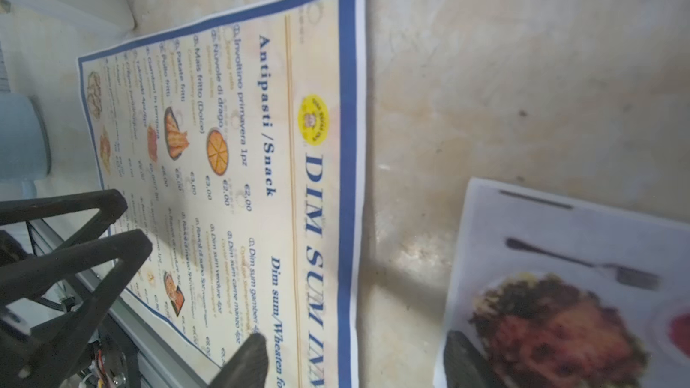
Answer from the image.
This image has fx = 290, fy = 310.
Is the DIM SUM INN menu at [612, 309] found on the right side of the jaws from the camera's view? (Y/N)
Y
